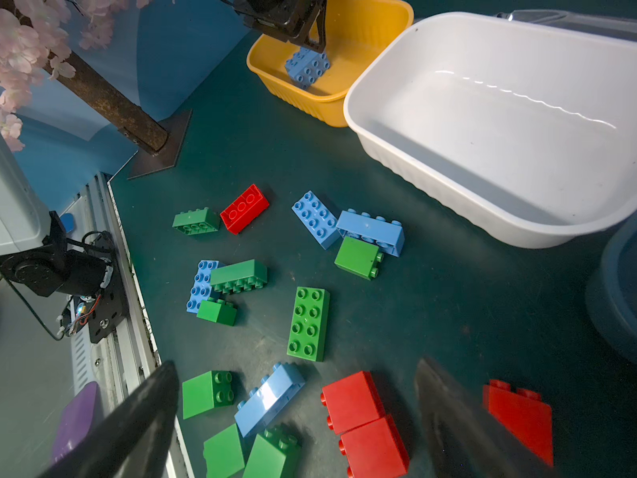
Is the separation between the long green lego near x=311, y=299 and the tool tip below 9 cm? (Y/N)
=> N
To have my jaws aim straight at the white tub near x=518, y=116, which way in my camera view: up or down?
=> up
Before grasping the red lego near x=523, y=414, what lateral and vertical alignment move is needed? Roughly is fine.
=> right by 15 cm, down by 9 cm
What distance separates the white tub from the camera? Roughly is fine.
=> 28 cm
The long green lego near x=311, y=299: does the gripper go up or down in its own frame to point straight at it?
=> down
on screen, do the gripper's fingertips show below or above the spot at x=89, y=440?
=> above
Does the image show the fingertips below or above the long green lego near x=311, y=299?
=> below
